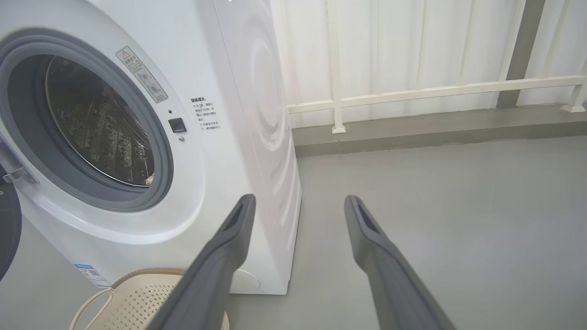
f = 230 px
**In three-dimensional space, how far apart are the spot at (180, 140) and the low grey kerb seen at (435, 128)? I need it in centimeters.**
120.1 centimeters

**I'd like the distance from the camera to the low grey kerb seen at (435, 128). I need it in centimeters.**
111.6 centimeters

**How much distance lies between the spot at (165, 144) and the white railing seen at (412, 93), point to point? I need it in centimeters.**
121.4 centimeters

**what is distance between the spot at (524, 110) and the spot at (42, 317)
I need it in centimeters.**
220.9 centimeters

